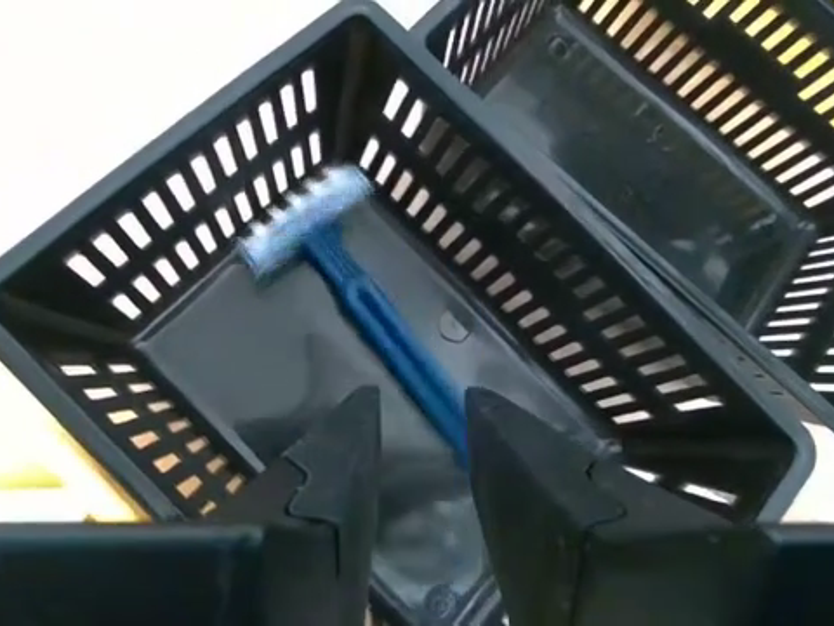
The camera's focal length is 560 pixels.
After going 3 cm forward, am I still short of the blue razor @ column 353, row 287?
Yes
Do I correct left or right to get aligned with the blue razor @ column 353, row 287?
Left
